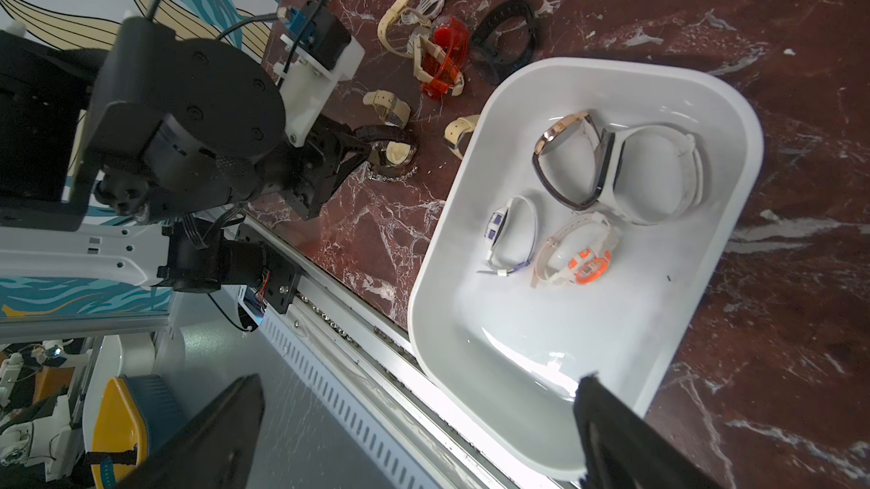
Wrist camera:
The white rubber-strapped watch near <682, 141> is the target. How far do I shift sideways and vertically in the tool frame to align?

right: 184 mm, up: 28 mm

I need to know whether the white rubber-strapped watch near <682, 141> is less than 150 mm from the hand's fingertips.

nope

